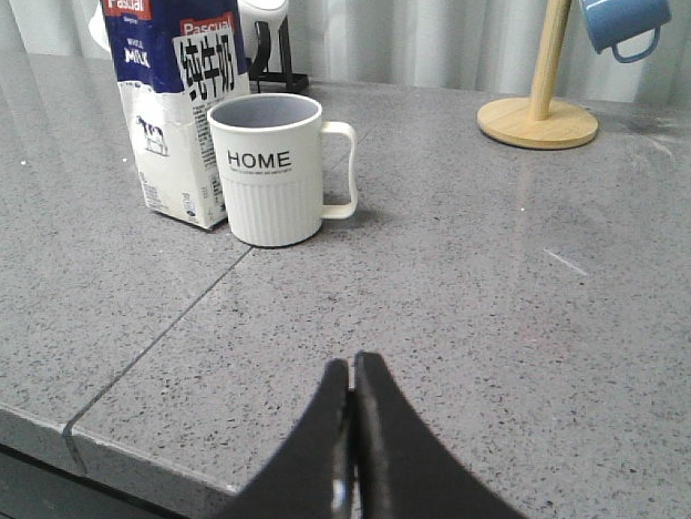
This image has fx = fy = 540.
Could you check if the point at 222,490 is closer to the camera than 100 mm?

No

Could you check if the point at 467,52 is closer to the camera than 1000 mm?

Yes

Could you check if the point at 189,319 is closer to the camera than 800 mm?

Yes

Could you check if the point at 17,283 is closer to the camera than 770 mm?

Yes

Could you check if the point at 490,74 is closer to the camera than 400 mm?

No

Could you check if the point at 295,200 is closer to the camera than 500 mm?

Yes

